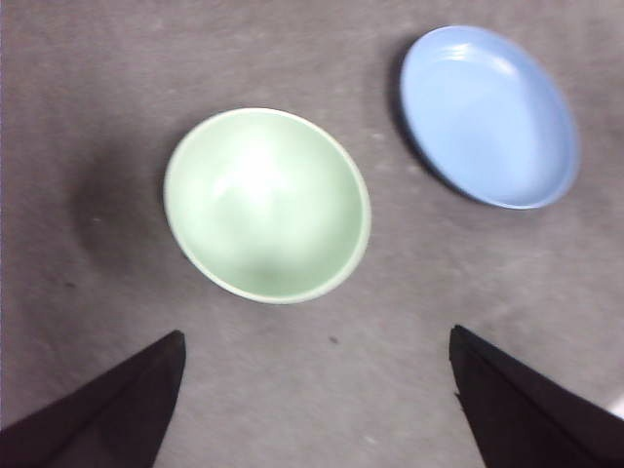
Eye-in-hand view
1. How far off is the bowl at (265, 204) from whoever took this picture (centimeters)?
34.9
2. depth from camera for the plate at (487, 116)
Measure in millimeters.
459
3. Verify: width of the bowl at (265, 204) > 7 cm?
yes
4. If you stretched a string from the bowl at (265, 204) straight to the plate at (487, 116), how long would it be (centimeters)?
26.2
